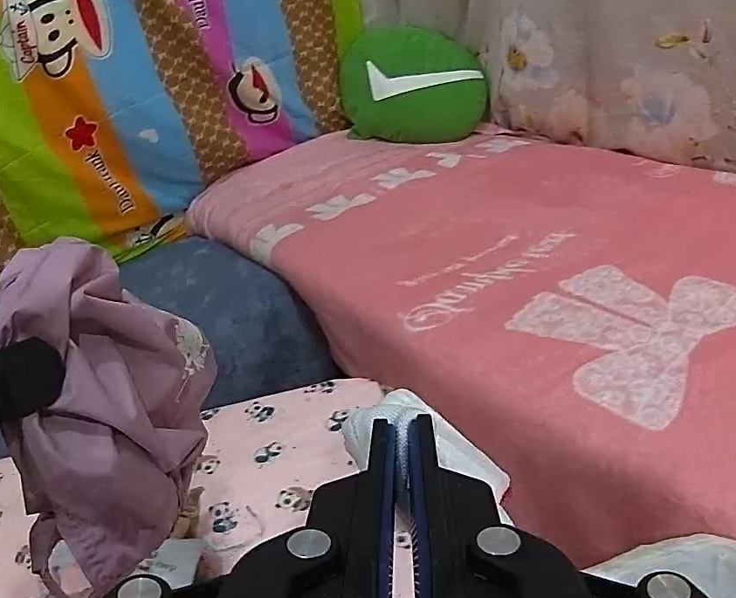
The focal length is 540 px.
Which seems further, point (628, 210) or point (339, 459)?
point (628, 210)

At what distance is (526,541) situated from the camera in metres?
0.08

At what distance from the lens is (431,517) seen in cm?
8.7

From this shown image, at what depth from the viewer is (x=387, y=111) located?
3.901 ft

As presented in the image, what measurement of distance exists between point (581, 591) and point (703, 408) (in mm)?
428

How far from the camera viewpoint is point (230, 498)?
0.47m

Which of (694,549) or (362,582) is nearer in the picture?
(362,582)

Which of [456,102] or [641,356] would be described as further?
[456,102]

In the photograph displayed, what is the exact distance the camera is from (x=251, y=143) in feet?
3.72

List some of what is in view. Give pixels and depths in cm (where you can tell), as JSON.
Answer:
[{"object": "white cloth", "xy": [457, 463]}, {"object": "green round pillow", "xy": [412, 88], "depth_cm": 116.5}, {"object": "purple cloth", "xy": [121, 419]}, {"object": "pink-covered sofa", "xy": [663, 289], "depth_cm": 55.8}]

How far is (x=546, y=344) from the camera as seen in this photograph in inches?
20.28

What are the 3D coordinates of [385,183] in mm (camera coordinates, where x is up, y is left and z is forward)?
(208, -30, 966)

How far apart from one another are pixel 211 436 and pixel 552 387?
1.148 ft

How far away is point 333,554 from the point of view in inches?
3.01

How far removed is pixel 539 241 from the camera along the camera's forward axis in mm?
706

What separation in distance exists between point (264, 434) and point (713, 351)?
46.5 centimetres

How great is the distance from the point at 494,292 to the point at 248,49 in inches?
30.62

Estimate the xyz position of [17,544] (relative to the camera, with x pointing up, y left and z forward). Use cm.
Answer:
(-25.2, 37.3, 43.8)
